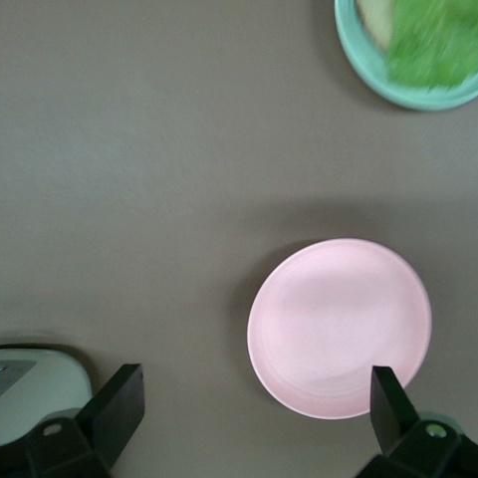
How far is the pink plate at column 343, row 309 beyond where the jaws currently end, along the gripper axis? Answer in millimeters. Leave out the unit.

260

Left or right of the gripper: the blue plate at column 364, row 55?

right

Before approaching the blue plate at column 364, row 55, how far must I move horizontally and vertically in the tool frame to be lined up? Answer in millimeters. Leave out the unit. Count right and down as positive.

[94, -230]

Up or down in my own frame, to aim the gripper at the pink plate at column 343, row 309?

down

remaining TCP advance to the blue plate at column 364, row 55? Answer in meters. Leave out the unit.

0.240

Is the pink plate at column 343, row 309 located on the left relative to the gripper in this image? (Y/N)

N

